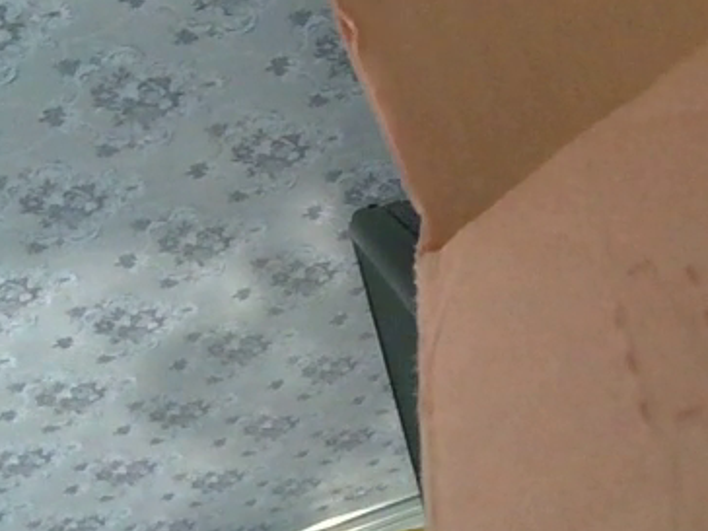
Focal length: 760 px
What distance is there between pixel (115, 22) and pixel (43, 246) (mm)? Tell me briefly.
=> Estimated: 162 mm.
From this vantage point, how far off is pixel (107, 197) (mm)? Tell me briefly.
=> Estimated at 498 mm.
Depth to pixel (43, 246), please. Give it in mm. Tell me briefly.
=> Looks like 512 mm.
Please report the distance between the lens and pixel (172, 456). Give it in mm. Tell me briefly.
=> About 693 mm from the camera.
